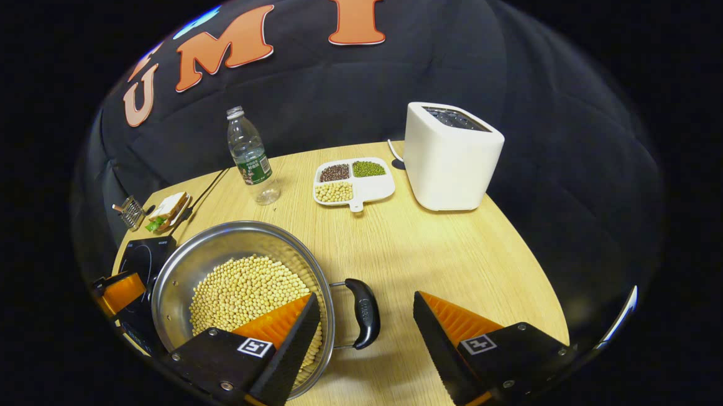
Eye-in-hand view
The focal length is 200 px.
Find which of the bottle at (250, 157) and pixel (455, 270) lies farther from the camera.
the bottle at (250, 157)
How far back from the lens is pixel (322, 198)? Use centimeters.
34.9 centimeters
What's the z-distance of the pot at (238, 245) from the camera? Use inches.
9.5 inches
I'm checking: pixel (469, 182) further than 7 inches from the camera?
yes
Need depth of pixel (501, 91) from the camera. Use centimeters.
49.7 centimeters
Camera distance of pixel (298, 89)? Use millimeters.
465 millimeters
